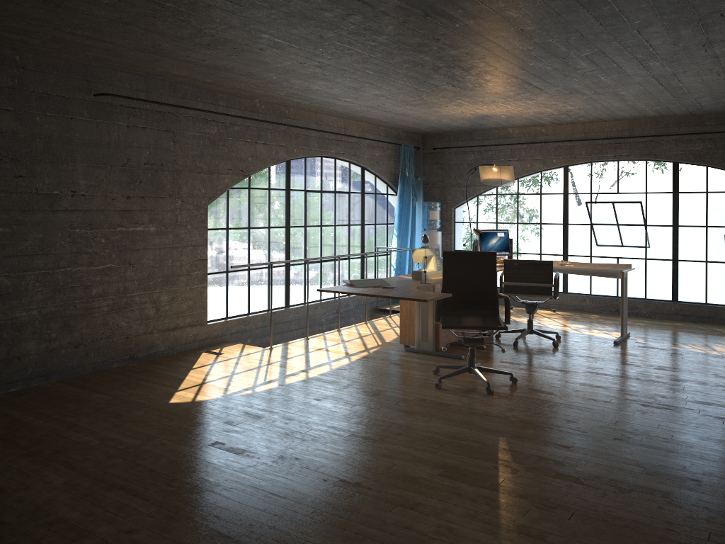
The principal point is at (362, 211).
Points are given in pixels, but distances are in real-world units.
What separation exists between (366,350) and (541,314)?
311 cm

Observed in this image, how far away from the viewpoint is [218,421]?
3.97m

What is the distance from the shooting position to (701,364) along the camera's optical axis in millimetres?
5503

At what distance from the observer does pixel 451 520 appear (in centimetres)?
271

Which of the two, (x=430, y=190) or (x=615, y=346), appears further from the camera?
(x=430, y=190)

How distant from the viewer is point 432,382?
4873mm

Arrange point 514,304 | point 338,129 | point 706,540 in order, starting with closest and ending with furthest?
point 706,540, point 338,129, point 514,304

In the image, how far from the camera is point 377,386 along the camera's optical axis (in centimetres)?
477

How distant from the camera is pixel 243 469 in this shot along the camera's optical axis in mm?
3229

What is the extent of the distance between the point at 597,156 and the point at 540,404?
4.80 m

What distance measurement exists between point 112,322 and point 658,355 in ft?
16.1

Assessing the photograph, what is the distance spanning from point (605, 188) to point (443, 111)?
1608cm

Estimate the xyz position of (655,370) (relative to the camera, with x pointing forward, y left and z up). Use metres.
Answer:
(5.30, -2.49, -1.35)

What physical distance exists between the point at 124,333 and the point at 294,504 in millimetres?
3081

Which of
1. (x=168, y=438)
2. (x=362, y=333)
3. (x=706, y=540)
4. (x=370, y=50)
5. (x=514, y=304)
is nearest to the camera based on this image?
(x=706, y=540)

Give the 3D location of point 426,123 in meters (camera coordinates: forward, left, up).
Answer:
(8.45, -0.87, 1.18)

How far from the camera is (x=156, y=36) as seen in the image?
424 centimetres

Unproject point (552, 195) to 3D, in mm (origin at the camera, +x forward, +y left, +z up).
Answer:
(23329, -7097, 575)

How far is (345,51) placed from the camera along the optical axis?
182 inches

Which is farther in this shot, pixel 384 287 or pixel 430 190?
pixel 430 190

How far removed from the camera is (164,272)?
18.8 ft

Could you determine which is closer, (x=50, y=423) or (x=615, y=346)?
(x=50, y=423)

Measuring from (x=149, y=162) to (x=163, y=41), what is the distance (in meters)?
1.51
